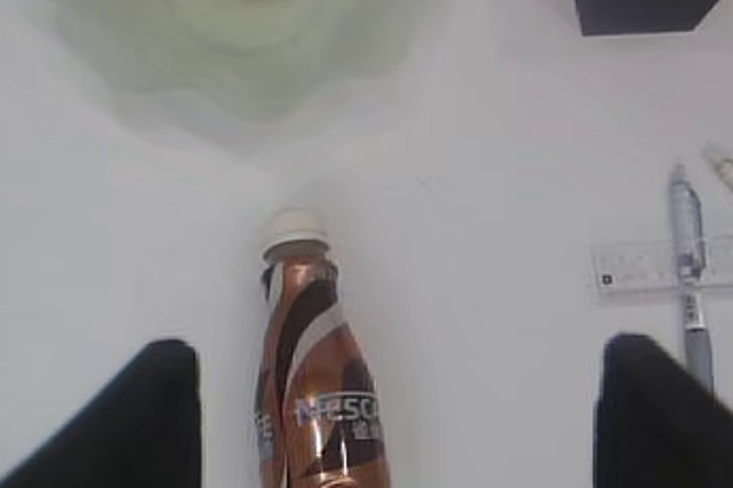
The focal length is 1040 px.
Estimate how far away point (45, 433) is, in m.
0.497
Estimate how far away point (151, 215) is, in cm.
54.7
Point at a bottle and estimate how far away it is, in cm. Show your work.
Pixel: (321, 406)
Endpoints: (255, 399), (374, 387)
Apparent size = sqrt((374 - 255)**2 + (399 - 387)**2) = 120 px
Real size ~ 5.4 cm
Distance from the camera = focal length * real size / apparent size = 1040 * 5.4 / 120 = 46.8 cm
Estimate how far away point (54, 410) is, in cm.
50.2
